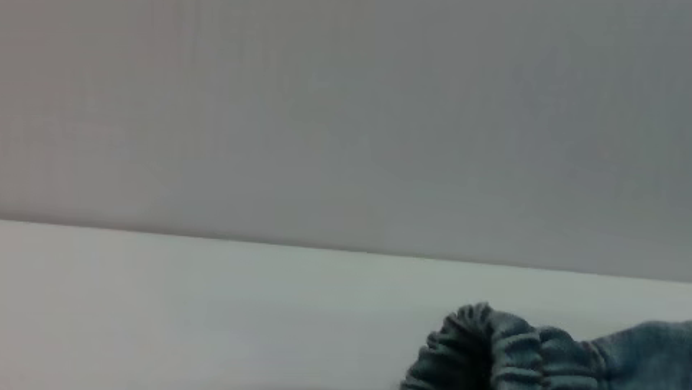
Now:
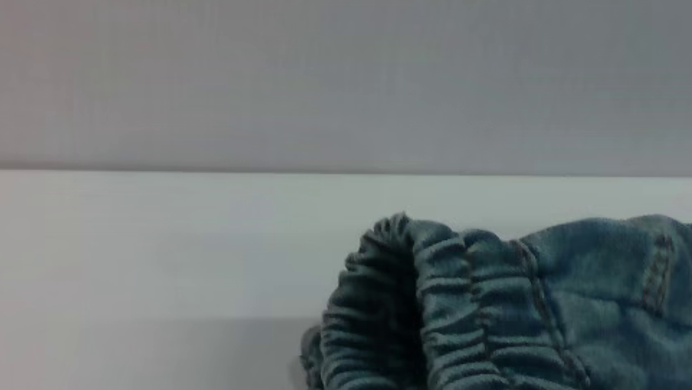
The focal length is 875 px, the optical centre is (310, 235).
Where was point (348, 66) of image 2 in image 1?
[426, 161]
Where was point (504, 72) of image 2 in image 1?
[568, 177]
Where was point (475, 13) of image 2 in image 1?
[546, 123]
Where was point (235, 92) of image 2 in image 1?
[321, 176]
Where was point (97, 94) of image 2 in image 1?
[198, 168]
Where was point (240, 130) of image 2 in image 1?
[321, 209]
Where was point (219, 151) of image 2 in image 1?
[299, 227]
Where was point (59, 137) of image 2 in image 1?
[158, 203]
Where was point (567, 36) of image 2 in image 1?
[629, 150]
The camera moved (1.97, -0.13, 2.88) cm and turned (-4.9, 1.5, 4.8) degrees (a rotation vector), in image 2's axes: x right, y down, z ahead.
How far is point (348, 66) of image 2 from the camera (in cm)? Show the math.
Match in image 1: (426, 161)
Lens distortion: small
With the camera's turn undone = (426, 161) rotated by (4.9, -1.5, -4.8) degrees = (394, 77)
Shift in x = 394 - 348 = 46 px
Pixels from centre = 394 - 310 = 84 px
Depth = (focal length * move right - pixels from centre * move ahead) / shift = (875 * 1.97 - 84 * 2.88) / 46 = (1723.75 - 241.92) / 46 = 1481.83 / 46 = 32.2 cm
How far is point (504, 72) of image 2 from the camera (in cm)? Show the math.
Match in image 1: (568, 177)
Lens distortion: small
With the camera's turn undone = (568, 177) rotated by (4.9, -1.5, -4.8) degrees = (537, 81)
Shift in x = 537 - 504 = 33 px
Pixels from centre = 537 - 310 = 227 px
Depth = (focal length * move right - pixels from centre * move ahead) / shift = (875 * 1.97 - 227 * 2.88) / 33 = (1723.75 - 653.76) / 33 = 1069.99 / 33 = 32.4 cm
